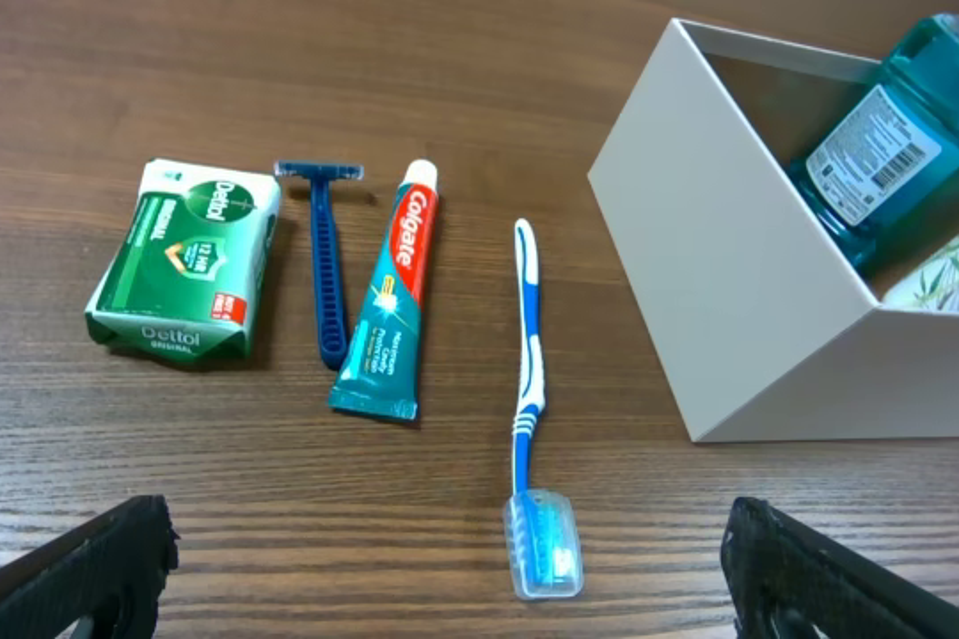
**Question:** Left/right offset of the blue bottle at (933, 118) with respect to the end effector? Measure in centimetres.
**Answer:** Looks like 25 cm right.

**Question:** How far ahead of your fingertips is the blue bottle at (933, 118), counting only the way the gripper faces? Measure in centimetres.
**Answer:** About 24 cm.

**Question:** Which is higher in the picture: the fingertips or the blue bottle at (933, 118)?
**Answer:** In the picture, the blue bottle at (933, 118) appears higher than the fingertips.

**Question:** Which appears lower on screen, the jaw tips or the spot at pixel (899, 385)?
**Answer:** In the photo, the jaw tips appear lower than the spot at pixel (899, 385).

